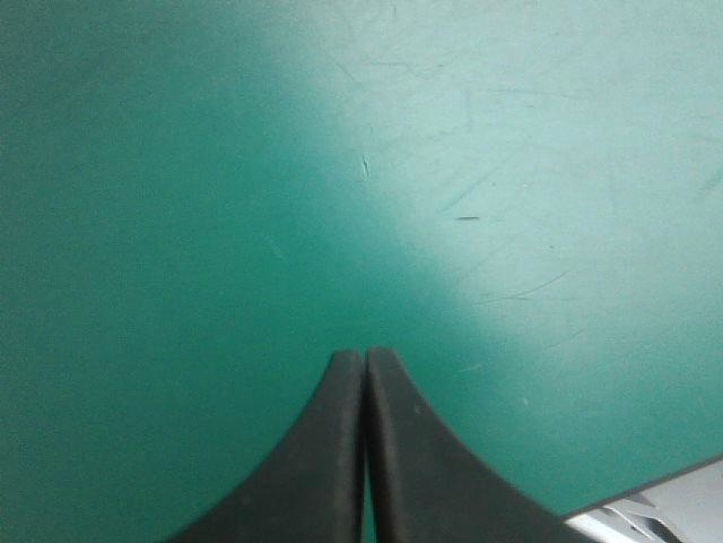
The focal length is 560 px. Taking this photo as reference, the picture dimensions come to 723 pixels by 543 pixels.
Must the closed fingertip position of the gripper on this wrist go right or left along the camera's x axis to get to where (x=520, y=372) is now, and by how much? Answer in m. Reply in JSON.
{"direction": "right", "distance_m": 0.065}

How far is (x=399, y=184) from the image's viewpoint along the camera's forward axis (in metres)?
0.24

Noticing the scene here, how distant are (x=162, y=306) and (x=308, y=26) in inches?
5.47

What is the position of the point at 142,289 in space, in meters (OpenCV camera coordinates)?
(-0.095, 0.020, 0.248)

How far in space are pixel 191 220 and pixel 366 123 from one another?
0.289ft

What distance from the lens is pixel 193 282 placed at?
0.808 ft

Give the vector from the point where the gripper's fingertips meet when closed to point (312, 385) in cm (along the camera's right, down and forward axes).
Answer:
(-2.1, 2.9, 11.9)

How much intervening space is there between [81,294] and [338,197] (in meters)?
0.12

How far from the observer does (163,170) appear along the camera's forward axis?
25.0 centimetres

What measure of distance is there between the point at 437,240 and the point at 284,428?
10.3 cm

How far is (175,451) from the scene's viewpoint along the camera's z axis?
0.24 metres

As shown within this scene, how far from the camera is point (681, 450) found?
0.22 meters

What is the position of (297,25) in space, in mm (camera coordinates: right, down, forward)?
(-26, -96, 248)

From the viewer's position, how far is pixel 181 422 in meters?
0.24

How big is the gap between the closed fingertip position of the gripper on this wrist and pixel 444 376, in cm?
12.1

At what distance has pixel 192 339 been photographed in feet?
0.80

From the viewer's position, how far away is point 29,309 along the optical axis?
25.3cm

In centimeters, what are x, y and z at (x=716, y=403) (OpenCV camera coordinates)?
(14.2, 6.3, 22.3)

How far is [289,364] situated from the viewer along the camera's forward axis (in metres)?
0.24

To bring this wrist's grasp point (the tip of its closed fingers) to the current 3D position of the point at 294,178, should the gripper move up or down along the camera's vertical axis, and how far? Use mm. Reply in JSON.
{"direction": "up", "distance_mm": 60}

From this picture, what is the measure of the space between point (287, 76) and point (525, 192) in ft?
0.38

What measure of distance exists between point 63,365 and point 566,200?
22.9cm
